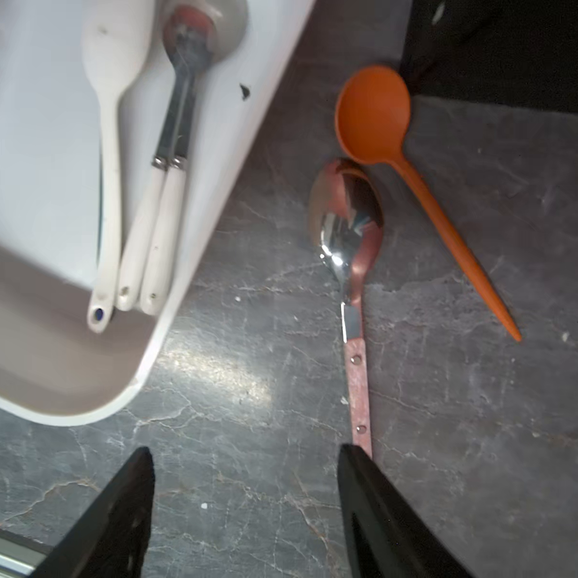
> Please report the distance between the lens and the orange spoon at (374, 105). Tell me briefly.
Approximately 17.1 centimetres.
> Based on the hand-eye camera, up or down to aim at the orange spoon at (374, 105)? Tell me briefly.
Shift up, then it points at the orange spoon at (374, 105).
> What direction, left or right, puts the gripper in line with the orange spoon at (374, 105)? Tell me briefly.
Pretty sure it's right.
> how far is the small spoon at (346, 213) in front of gripper along the direction its pointing
Tell me briefly.
That'd be 12.2 centimetres.
> Tell me whether the jaws would still fall short of the white spoon at (118, 20) once pushed 26 centimetres along their axis.
no
